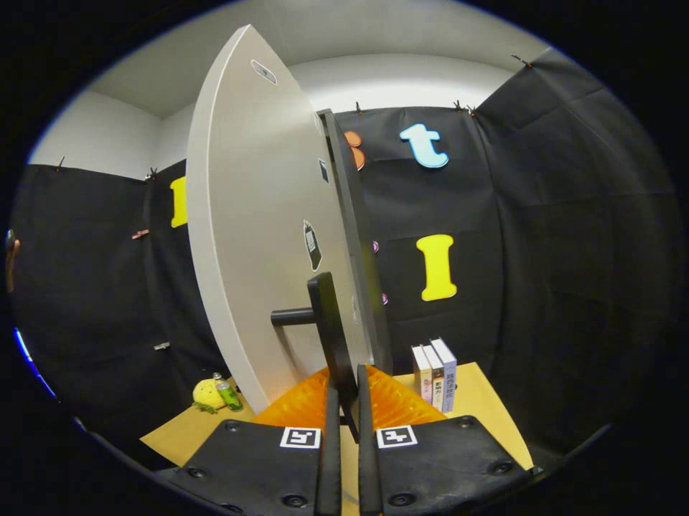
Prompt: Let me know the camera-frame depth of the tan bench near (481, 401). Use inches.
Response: 19.4 inches

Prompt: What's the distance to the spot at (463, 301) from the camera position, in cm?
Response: 91.0 centimetres

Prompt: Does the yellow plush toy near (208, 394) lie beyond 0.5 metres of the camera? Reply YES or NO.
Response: YES

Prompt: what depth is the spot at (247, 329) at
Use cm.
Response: 10.2 centimetres

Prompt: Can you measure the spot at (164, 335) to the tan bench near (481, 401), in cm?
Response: 142.5 centimetres

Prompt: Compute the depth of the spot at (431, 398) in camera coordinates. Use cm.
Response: 50.3 centimetres

